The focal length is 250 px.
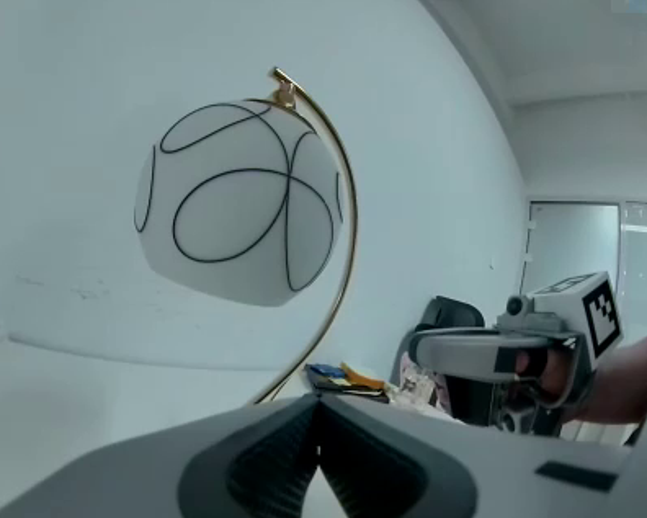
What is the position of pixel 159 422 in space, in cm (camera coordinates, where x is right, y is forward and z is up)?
(-24.3, 27.9, -24.2)

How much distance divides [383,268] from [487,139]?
1.27 meters

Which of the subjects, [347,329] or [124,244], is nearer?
[124,244]

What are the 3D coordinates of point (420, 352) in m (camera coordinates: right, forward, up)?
(0.079, 0.184, -0.075)

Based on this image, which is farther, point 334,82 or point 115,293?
point 334,82

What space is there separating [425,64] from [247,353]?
132.0 centimetres

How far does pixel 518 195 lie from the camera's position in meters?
1.86

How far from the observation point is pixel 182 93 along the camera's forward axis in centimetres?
42.6

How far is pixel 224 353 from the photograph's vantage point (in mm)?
527

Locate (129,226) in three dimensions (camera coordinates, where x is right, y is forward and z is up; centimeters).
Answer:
(-37.1, 39.9, 6.7)

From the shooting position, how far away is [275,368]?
61.0 cm

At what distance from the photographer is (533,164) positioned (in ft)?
6.22

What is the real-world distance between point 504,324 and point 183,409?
47.0 cm

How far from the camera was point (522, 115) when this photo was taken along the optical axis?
71.22 inches

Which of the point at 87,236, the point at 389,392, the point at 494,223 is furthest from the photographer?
the point at 494,223

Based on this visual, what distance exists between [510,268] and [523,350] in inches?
87.47

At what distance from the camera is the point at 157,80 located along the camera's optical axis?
15.41 inches

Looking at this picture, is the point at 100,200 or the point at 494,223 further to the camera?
the point at 494,223

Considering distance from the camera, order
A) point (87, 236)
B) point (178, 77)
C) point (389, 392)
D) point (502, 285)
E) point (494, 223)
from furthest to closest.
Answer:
point (502, 285) > point (494, 223) > point (389, 392) > point (178, 77) > point (87, 236)

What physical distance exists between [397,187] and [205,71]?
0.66m

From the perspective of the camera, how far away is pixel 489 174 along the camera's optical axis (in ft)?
4.45

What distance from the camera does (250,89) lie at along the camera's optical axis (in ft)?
1.68

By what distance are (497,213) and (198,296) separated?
1806 mm
